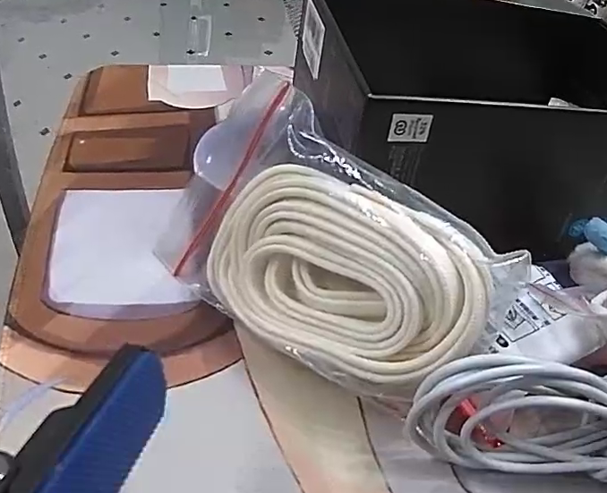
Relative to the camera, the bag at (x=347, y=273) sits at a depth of 15 cm.
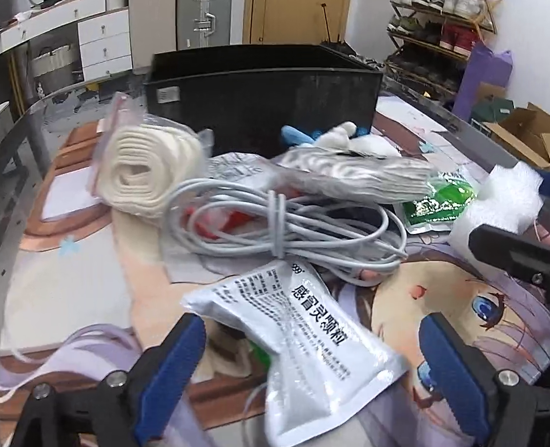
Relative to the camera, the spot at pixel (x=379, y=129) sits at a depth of 30 cm.
